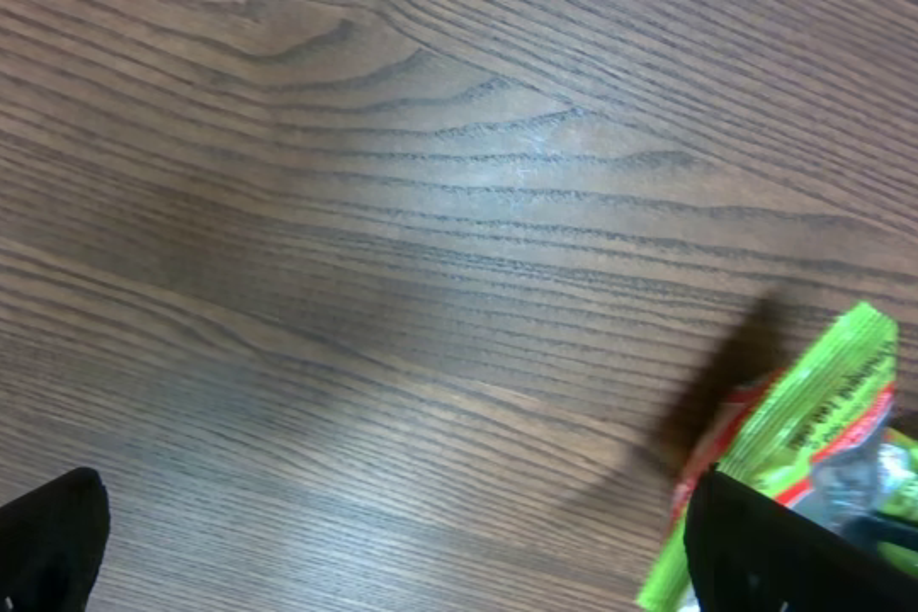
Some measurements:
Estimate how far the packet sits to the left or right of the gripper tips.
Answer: 0.148 m to the right, approximately.
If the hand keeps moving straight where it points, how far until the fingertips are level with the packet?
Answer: 0.085 m more.
